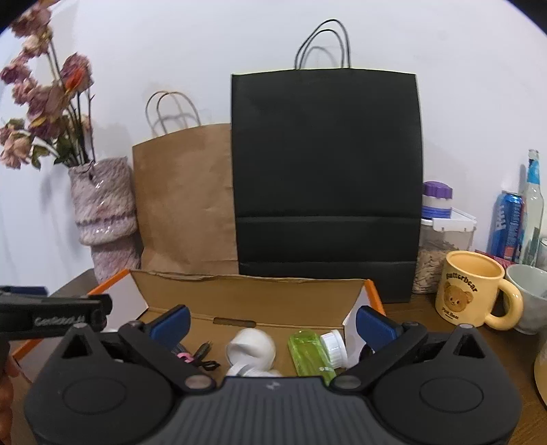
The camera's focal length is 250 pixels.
Query: From where this photo was taken, how far away is the box at pixel column 246, row 291 in centimetres?
Result: 30.4
Query: Quick one: the white tape roll at pixel column 251, row 347 nearer the lens than the jar at pixel column 441, row 233? True or false?
Result: true
Query: Please give distance of the white tape roll at pixel column 251, row 347 from the box at pixel column 246, row 291. I need it in centimetres.
Result: 9.4
Query: the depth at the green bottle at pixel column 307, row 352 in centimetres?
Result: 22.9
